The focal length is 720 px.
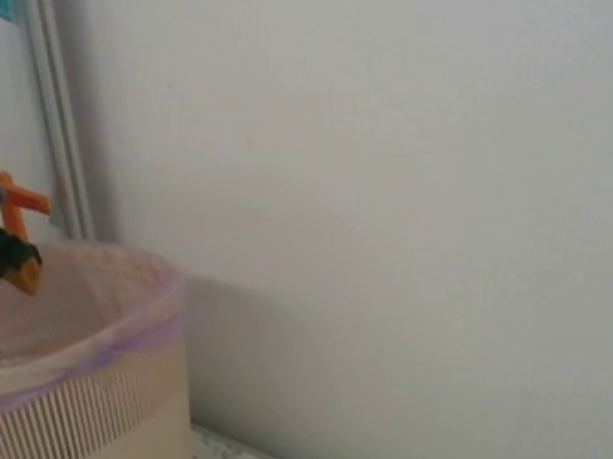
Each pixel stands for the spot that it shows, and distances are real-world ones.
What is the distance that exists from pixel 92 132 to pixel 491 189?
55.6 centimetres

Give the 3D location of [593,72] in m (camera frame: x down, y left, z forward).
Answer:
(-0.116, -0.212, 0.582)

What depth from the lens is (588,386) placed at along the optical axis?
0.658 m

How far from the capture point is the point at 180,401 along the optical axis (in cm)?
66.5

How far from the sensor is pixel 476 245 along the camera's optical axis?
2.227ft

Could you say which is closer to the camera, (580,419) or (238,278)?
(580,419)

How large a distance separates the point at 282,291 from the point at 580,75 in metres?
0.392

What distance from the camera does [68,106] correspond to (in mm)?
906

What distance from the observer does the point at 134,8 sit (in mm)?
848

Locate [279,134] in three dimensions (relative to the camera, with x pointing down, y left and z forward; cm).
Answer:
(-9.9, 3.1, 77.5)

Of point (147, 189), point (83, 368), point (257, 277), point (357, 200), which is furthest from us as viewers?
point (147, 189)

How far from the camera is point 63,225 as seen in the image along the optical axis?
950mm

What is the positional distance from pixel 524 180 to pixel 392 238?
14.4 centimetres

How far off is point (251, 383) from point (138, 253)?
28.2cm

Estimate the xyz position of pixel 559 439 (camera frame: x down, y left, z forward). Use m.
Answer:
(0.197, -0.234, 0.689)

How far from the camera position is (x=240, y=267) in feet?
2.858

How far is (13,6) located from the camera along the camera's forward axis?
2.778 feet

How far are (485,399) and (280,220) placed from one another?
0.285 meters

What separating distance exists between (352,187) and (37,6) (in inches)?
17.29

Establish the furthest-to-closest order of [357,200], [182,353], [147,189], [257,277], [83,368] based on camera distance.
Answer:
[147,189]
[257,277]
[357,200]
[182,353]
[83,368]

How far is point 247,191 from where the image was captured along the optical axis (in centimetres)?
82.7

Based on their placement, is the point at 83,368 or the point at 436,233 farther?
the point at 436,233

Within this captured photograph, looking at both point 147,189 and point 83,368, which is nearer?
point 83,368
